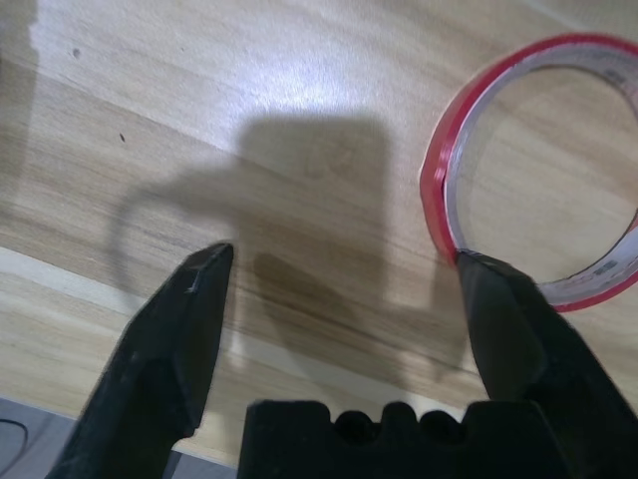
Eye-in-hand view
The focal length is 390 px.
Question: The red tape at <538, 169> and pixel <379, 218>: distance? Answer in centimeters. Format: JSON
Answer: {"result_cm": 5.8}

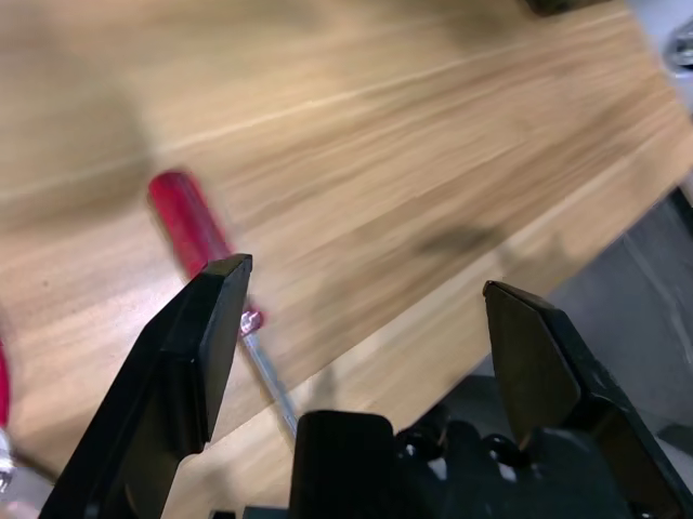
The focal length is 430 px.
Question: Pixel <208, 177> and the screwdriver handle at <188, 222>: distance? Answer in centimeters. Format: JSON
Answer: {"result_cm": 3.4}

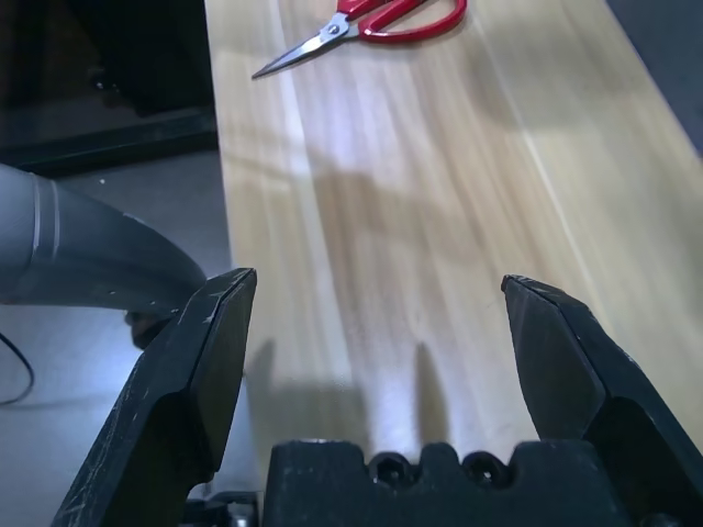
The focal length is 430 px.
Question: Pixel <84, 438> and pixel <149, 460>: distance? Answer in centimeters. Format: JSON
Answer: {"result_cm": 88.4}

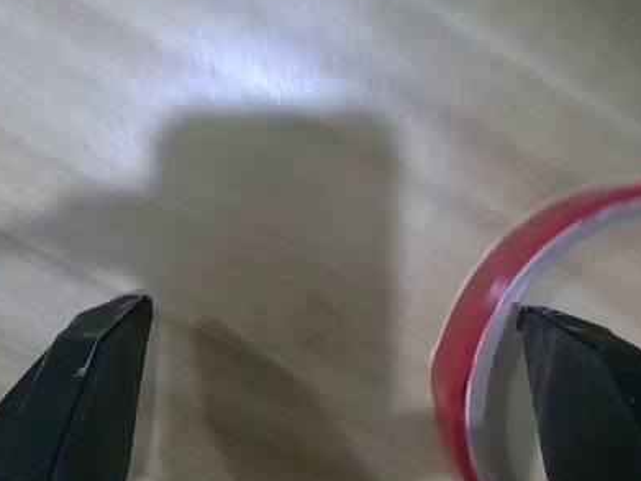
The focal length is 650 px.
Question: Pixel <328, 375> and pixel <346, 229>: distance? Answer in centimeters. Format: JSON
Answer: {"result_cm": 3.2}

